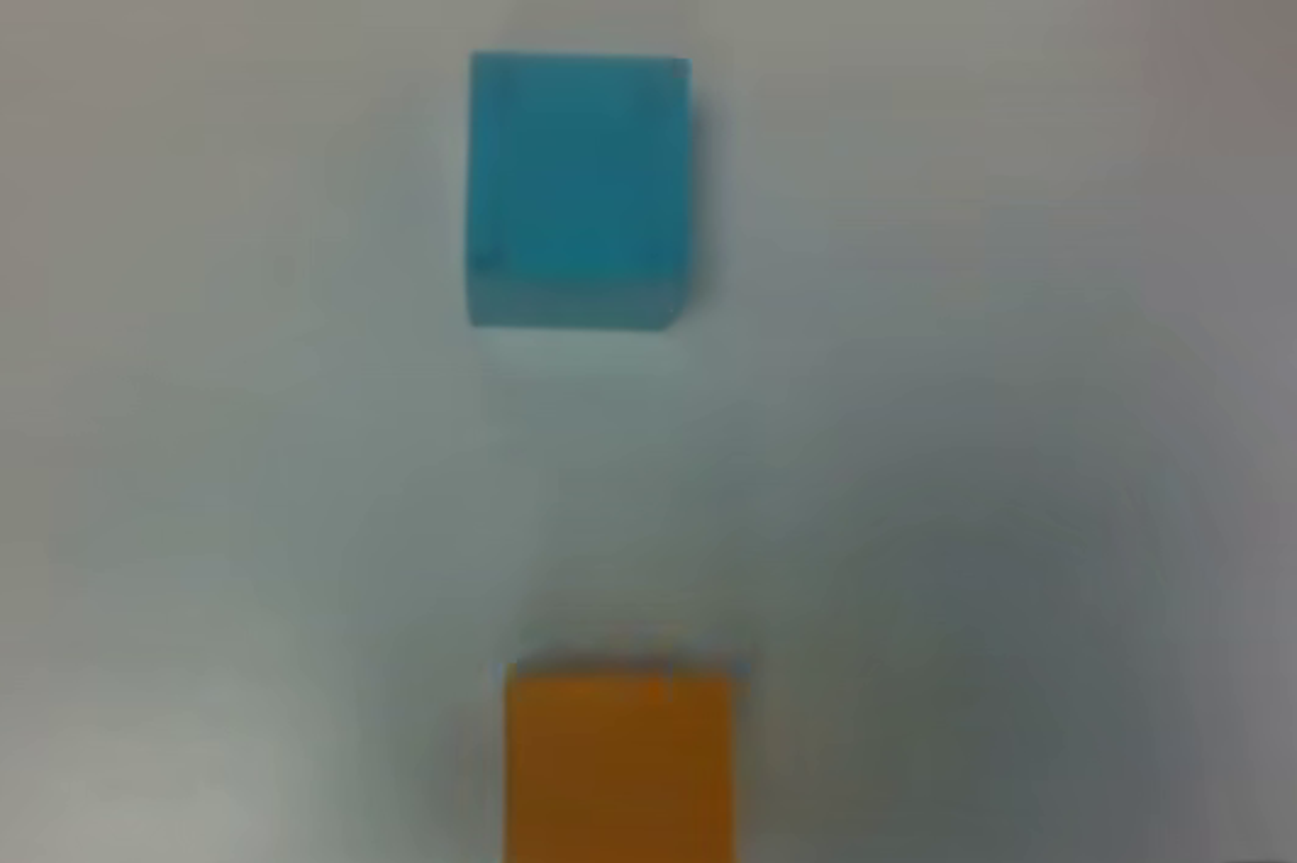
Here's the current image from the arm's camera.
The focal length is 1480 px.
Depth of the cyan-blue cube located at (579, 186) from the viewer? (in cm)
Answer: Close to 26 centimeters.
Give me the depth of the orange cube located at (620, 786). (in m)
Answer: Approximately 0.25 meters.
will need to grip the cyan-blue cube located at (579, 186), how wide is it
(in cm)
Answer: I'd say 4 centimeters.
